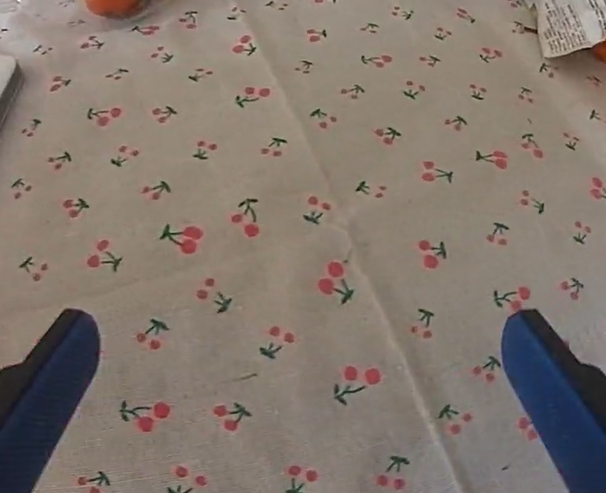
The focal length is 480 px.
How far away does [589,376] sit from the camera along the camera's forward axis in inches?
3.10

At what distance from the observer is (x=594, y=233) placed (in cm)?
20.8

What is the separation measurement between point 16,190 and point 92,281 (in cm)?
6.9

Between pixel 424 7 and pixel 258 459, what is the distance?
28.1cm

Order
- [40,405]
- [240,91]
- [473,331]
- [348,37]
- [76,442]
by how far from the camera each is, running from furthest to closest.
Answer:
[348,37]
[240,91]
[473,331]
[76,442]
[40,405]

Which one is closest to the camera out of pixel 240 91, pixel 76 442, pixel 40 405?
pixel 40 405

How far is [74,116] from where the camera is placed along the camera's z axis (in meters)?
0.227

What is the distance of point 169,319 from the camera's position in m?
0.181

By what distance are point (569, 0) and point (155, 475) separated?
1.102ft

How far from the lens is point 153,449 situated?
0.516 feet

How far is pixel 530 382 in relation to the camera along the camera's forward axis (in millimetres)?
94

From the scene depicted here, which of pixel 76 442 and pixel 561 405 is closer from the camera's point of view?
pixel 561 405

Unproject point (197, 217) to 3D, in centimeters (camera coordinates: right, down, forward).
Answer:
(-4.5, -1.2, 20.3)

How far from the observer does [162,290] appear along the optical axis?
186 mm

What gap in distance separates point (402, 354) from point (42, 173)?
18.4 centimetres

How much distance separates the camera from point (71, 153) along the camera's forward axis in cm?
21.6

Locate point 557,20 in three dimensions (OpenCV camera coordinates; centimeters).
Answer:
(16.0, -13.4, 24.3)

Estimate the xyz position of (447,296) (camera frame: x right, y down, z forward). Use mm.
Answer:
(59, 21, 191)

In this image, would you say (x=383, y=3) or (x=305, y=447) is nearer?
(x=305, y=447)

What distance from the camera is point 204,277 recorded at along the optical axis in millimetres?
190

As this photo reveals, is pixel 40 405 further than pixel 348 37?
No

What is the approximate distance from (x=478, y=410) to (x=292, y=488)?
0.075 metres
